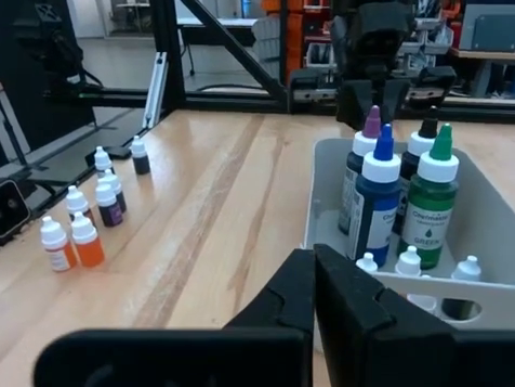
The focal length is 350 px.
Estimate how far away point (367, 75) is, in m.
0.371
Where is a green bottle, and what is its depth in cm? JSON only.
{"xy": [434, 185], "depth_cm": 25.7}
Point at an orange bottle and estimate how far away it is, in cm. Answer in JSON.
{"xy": [86, 237], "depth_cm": 29.1}
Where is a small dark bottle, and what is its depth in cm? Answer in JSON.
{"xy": [420, 144], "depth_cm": 28.8}
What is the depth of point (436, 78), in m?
0.374
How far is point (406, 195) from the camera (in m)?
0.306
